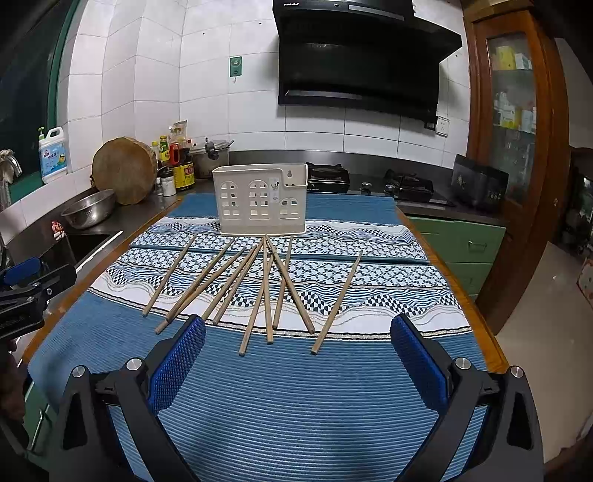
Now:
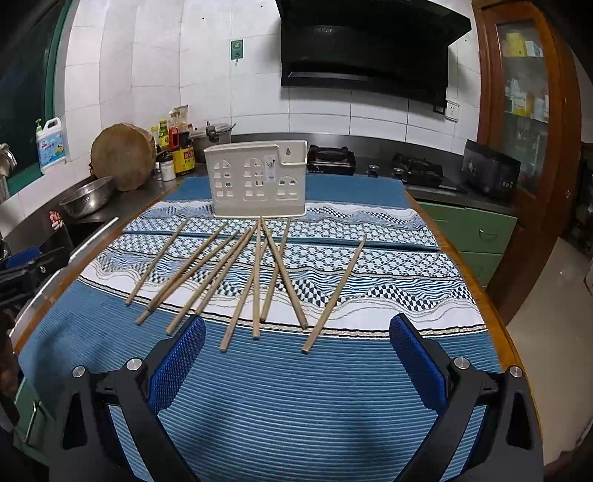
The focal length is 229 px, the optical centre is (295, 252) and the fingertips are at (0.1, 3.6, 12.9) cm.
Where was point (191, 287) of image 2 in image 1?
[206, 299]
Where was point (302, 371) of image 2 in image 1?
[312, 369]
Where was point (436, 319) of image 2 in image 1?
[425, 323]
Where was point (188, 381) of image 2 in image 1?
[211, 382]
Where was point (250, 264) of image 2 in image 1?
[259, 279]
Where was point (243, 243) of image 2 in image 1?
[251, 259]
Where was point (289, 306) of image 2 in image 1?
[296, 315]
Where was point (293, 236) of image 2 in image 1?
[296, 252]
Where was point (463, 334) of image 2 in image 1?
[449, 335]
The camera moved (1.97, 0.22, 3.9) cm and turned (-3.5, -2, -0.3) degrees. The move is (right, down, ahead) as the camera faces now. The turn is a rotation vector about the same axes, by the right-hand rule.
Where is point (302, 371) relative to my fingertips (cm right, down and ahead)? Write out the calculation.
In image 1: (312, 369)
Lens distortion: too large to triangulate
Estimated depth ≈ 19.5 cm
Right of the camera ≈ 0.7 cm
Down from the camera ≈ 11.3 cm
From the fingertips = (right, down, depth) − fingertips = (0.7, 11.3, 19.5) − (0.1, 3.6, 12.9) = (0.6, 7.7, 6.6) cm
Between the fingers? no
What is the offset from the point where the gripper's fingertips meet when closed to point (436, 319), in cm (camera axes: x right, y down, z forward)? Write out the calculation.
In image 1: (425, 323)
Lens distortion: too large to triangulate
Estimated depth ≈ 23.4 cm
Right of the camera ≈ 17.4 cm
Down from the camera ≈ 8.3 cm
From the fingertips = (right, down, depth) − fingertips = (17.4, 8.3, 23.4) − (0.1, 3.6, 12.9) = (17.3, 4.7, 10.5) cm
Between the fingers? no
